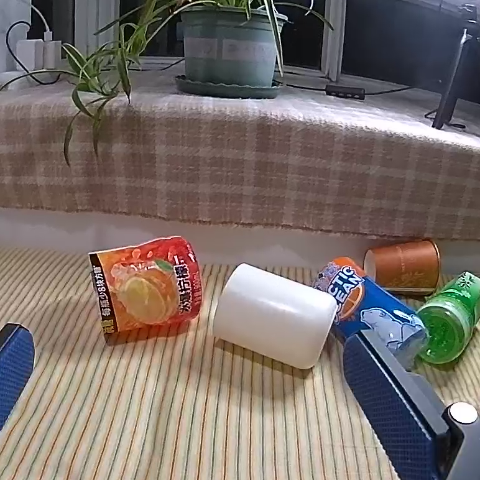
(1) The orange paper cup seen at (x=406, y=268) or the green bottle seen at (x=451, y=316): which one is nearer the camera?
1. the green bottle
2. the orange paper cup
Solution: 1. the green bottle
